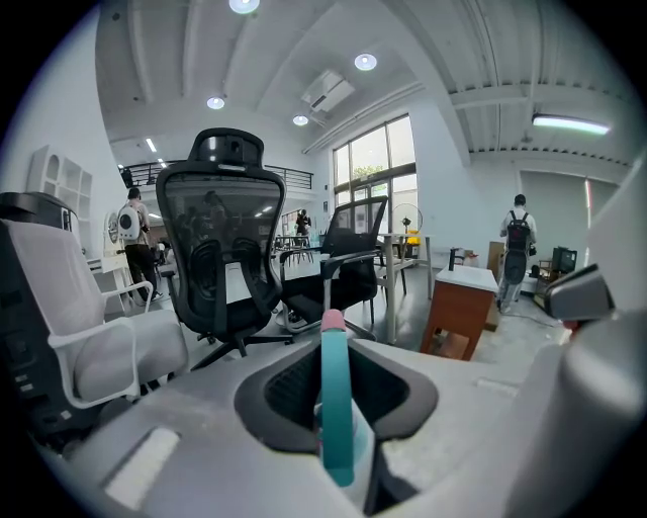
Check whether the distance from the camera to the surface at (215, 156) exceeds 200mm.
yes
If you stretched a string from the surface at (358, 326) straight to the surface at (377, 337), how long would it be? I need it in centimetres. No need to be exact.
approx. 17cm
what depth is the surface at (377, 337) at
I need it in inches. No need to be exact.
approx. 41in
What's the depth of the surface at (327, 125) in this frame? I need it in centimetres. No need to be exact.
approx. 427cm
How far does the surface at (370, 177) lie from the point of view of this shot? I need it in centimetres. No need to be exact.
approx. 413cm
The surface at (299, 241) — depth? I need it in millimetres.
approx. 4042mm
